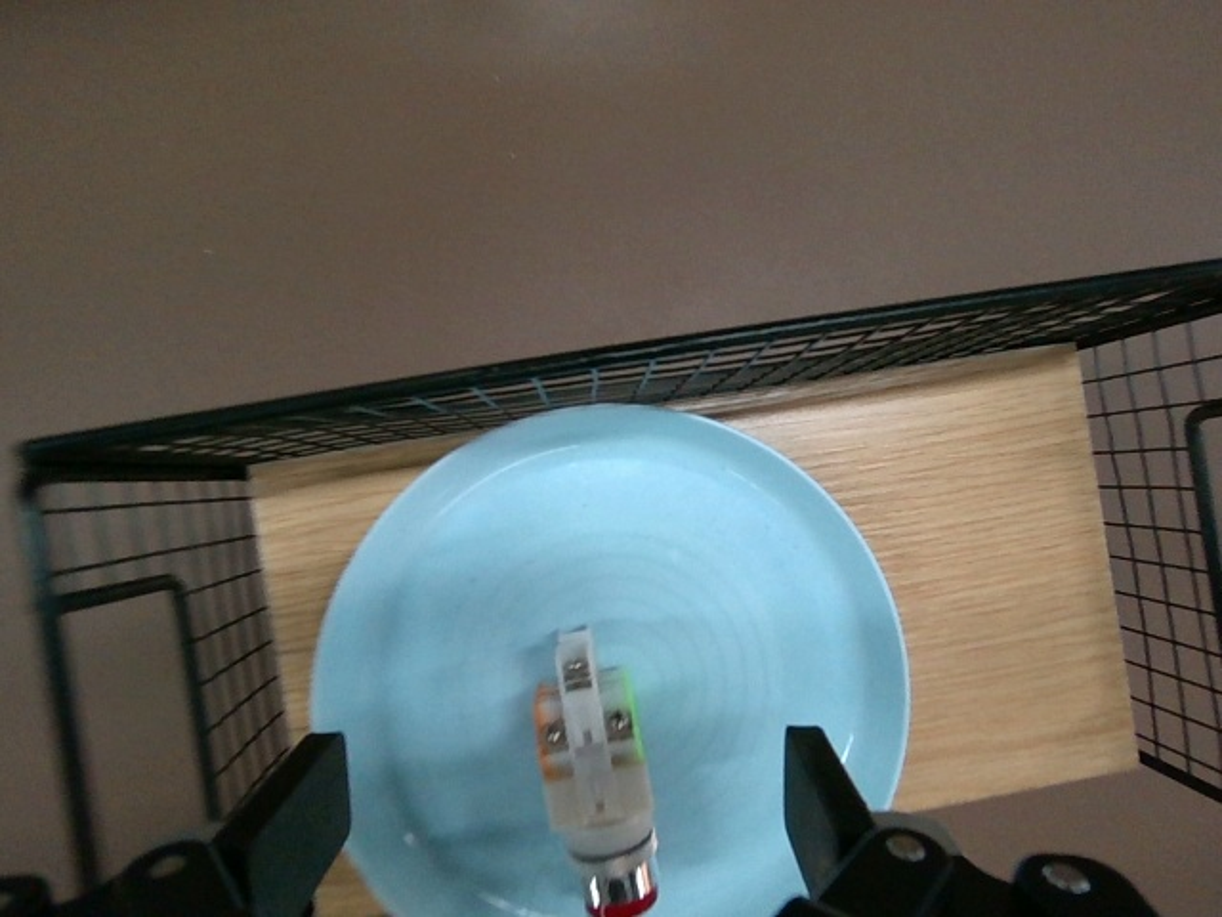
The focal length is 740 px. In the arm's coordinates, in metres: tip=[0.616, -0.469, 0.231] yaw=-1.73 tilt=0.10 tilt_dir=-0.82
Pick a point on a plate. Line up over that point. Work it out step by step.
Plate: pixel (745, 554)
Spot straight below the gripper: (571, 666)
Gap right in the picture ≈ 0.058 m
Gap up in the picture ≈ 0.032 m
Picture right, in the arm's axes = (cos(yaw), sin(yaw)) = (cos(-1.73), sin(-1.73)) = (-0.159, -0.987)
Picture up, in the arm's axes = (-sin(yaw), cos(yaw)) = (0.987, -0.159)
Move = gap right * picture right + gap up * picture up = 0.058 * (-0.159, -0.987) + 0.032 * (0.987, -0.159) = (0.022, -0.062) m
New position = tip + move = (0.616, -0.469) + (0.022, -0.062) = (0.638, -0.531) m
Length of the move = sqrt(0.022^2 + (-0.062)^2) = 0.066 m
Lined up already (within 0.02 m)? 0.066 >= 0.02, so no
